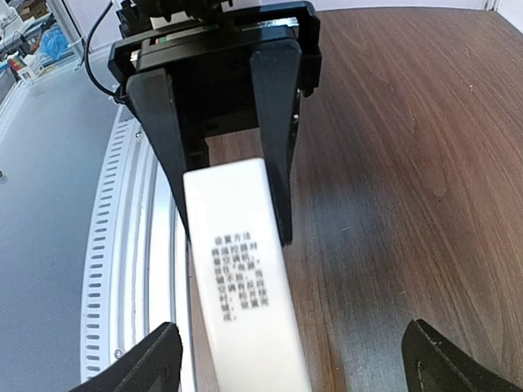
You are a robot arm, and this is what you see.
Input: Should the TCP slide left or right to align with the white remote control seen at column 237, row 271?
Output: Left
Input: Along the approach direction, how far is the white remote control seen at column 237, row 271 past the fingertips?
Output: About 0.2 inches
